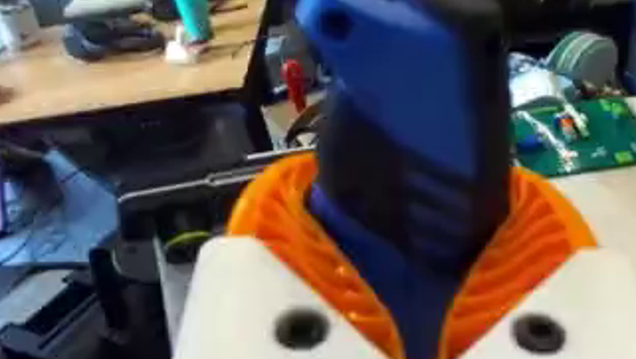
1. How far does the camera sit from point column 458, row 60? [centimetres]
Around 13.2cm.
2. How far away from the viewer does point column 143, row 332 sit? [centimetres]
Around 33.6cm.
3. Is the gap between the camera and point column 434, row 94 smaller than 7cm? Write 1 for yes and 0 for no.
0
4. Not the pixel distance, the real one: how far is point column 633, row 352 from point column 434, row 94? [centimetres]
Looks like 5.7cm.
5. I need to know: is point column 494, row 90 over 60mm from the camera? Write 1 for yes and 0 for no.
1
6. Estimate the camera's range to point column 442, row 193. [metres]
It's 0.143m away.
